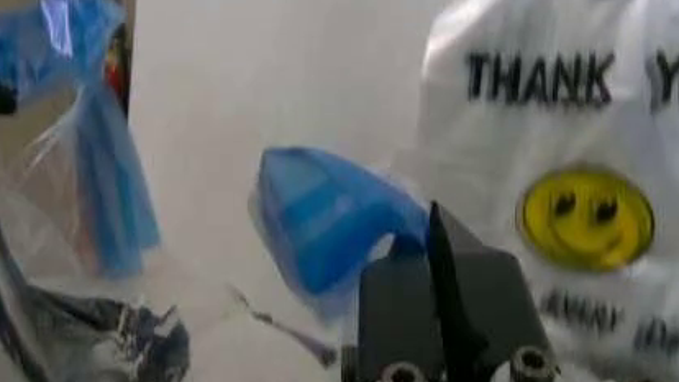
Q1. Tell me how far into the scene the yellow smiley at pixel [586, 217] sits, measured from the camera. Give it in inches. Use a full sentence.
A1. In this image, the depth of the yellow smiley at pixel [586, 217] is roughly 16.4 in.

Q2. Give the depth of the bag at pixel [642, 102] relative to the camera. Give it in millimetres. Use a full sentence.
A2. The bag at pixel [642, 102] is at a depth of 397 mm.

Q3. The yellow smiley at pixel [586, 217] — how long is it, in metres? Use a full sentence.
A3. Measured end to end, the yellow smiley at pixel [586, 217] is approximately 0.103 m.

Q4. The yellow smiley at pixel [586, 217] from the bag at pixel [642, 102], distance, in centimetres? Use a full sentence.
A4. The 3D distance between the yellow smiley at pixel [586, 217] and the bag at pixel [642, 102] comes to 7.5 cm.

